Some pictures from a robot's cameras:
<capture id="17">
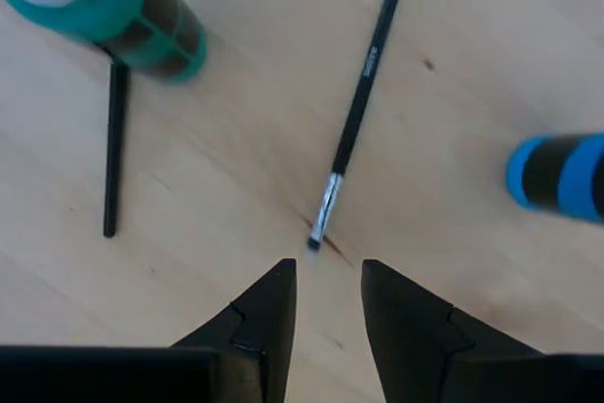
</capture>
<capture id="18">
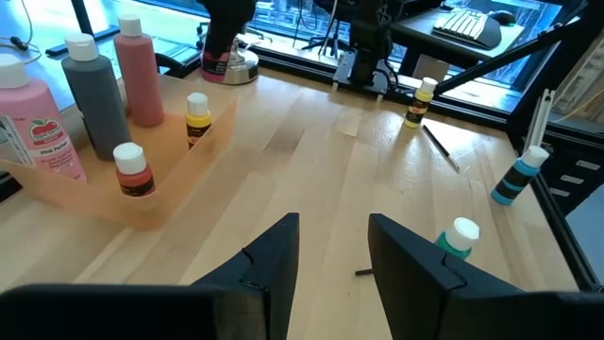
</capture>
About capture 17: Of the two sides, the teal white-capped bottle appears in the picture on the left.
